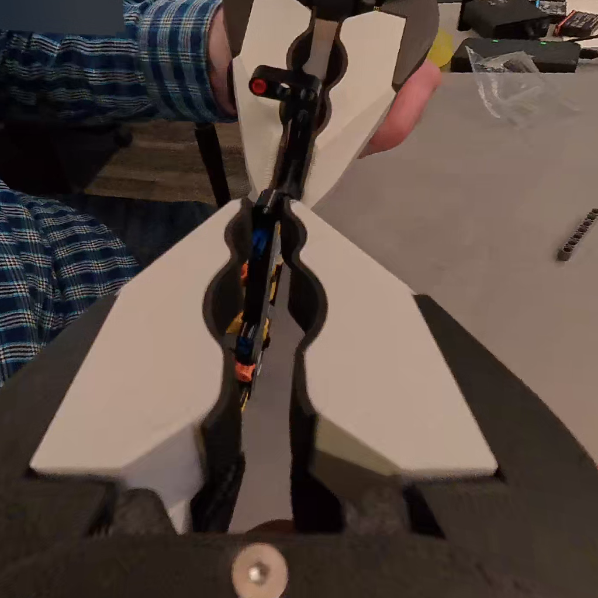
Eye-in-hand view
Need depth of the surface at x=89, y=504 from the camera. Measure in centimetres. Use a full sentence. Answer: The surface at x=89, y=504 appears at a camera distance of 6.1 centimetres.
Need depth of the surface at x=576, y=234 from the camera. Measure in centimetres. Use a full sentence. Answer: The surface at x=576, y=234 appears at a camera distance of 34.1 centimetres.
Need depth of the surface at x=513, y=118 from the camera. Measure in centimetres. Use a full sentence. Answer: The surface at x=513, y=118 appears at a camera distance of 45.5 centimetres.
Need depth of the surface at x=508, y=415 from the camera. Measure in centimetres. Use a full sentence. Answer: The surface at x=508, y=415 appears at a camera distance of 7.6 centimetres.
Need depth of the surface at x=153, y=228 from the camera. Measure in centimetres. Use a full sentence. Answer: The surface at x=153, y=228 appears at a camera distance of 39.6 centimetres.
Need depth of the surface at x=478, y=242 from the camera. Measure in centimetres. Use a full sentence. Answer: The surface at x=478, y=242 appears at a camera distance of 35.7 centimetres.
